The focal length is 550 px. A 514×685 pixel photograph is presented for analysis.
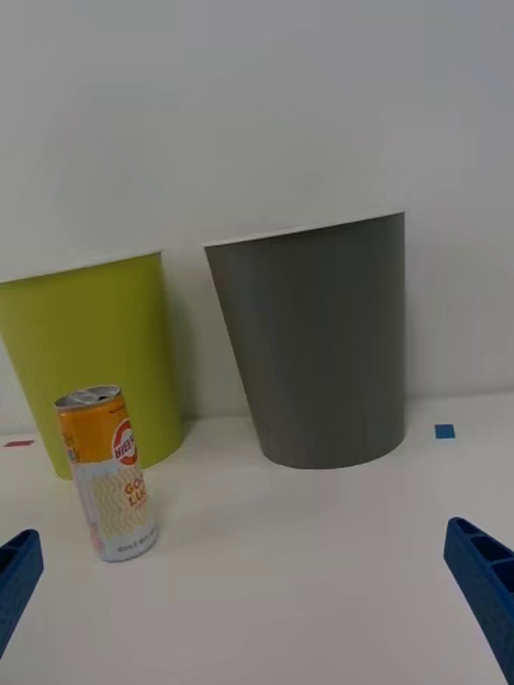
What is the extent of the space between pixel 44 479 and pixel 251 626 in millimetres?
376

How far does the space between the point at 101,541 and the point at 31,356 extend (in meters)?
0.223

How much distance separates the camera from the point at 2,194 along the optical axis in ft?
2.330

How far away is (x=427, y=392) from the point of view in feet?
2.253

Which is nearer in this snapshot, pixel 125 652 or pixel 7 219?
pixel 125 652

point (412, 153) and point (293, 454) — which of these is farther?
point (412, 153)

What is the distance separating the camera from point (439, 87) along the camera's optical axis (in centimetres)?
59.3

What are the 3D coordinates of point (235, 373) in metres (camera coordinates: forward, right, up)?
(0.728, -0.028, -0.042)

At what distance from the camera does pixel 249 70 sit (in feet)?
2.037

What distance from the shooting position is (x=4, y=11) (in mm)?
645

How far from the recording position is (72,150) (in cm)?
68.0

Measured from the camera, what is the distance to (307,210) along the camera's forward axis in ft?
2.141

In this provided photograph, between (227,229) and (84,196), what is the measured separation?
0.186 metres

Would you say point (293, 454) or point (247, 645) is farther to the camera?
point (293, 454)

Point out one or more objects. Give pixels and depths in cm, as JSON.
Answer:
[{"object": "can", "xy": [109, 492], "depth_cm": 40.8}, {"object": "gray bin", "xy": [318, 346], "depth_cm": 49.3}, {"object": "yellow-green bin", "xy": [86, 352], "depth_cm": 54.9}]

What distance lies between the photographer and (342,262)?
0.472 meters

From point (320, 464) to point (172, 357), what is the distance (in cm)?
21.9

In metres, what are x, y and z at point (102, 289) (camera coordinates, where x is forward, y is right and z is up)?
(0.536, -0.150, 0.051)
